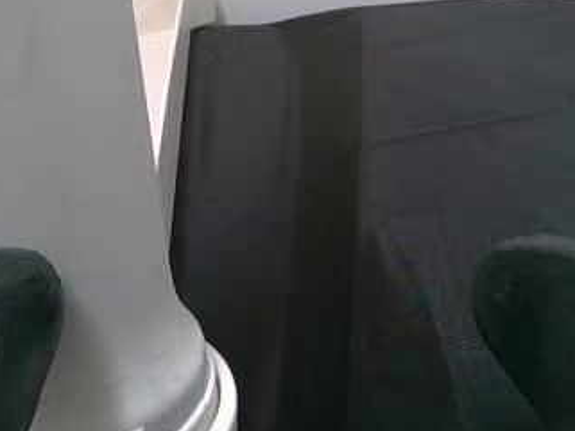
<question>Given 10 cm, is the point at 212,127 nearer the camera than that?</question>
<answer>no</answer>
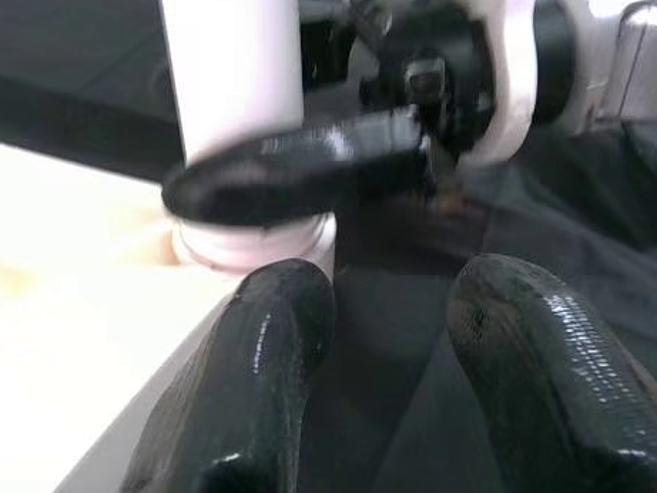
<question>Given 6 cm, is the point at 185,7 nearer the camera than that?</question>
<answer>no</answer>
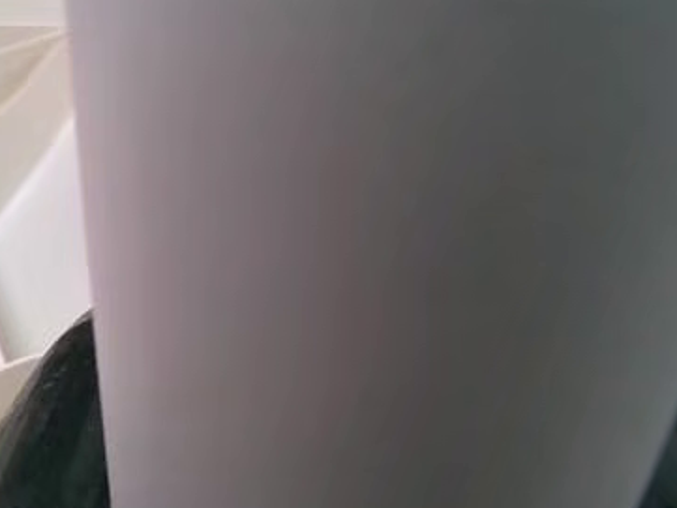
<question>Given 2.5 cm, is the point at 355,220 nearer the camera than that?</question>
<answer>no</answer>
